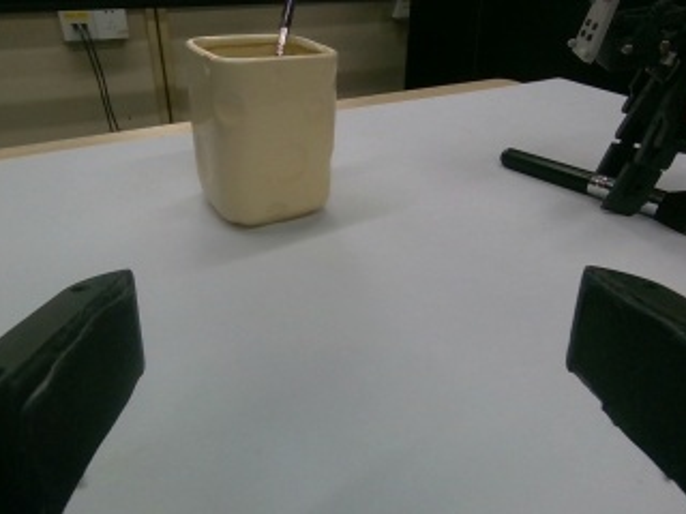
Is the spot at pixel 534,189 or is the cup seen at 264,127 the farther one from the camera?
The spot at pixel 534,189.
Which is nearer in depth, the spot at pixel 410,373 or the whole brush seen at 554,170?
The spot at pixel 410,373.
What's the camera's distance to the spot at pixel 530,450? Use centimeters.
About 18.9 cm.
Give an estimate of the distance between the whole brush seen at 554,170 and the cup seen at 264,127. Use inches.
About 10.0 in.
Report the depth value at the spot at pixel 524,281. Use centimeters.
About 28.4 cm.
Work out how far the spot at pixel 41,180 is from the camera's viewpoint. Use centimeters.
About 35.6 cm.
